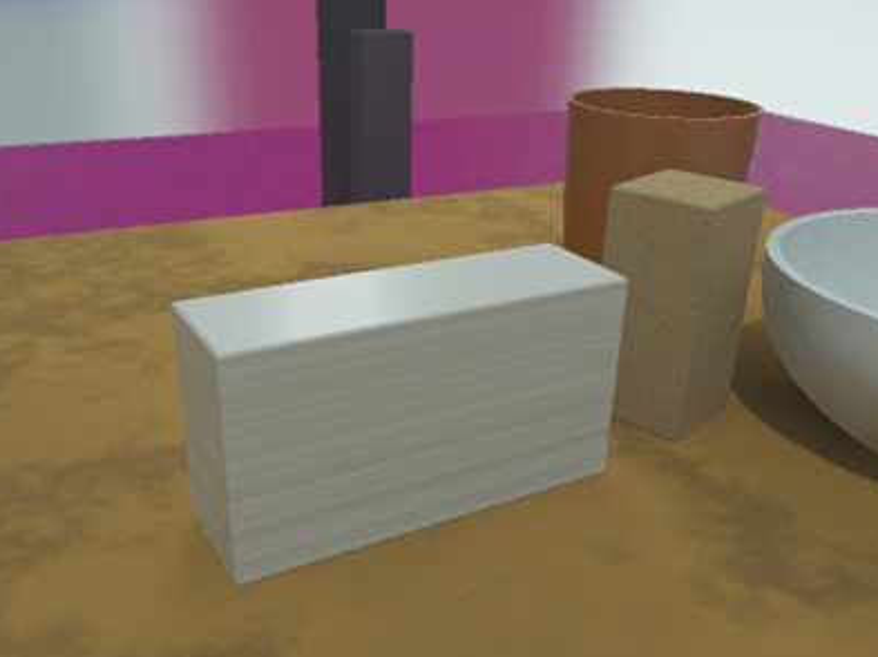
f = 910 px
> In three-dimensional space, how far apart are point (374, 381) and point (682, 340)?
11 cm
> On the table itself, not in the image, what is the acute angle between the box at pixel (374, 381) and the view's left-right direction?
30°
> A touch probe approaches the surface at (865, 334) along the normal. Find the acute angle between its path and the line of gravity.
88°
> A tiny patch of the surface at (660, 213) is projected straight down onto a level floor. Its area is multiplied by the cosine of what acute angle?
90°
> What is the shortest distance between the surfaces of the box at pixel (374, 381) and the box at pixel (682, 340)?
2 cm
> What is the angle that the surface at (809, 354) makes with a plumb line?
17°
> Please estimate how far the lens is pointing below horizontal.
23°
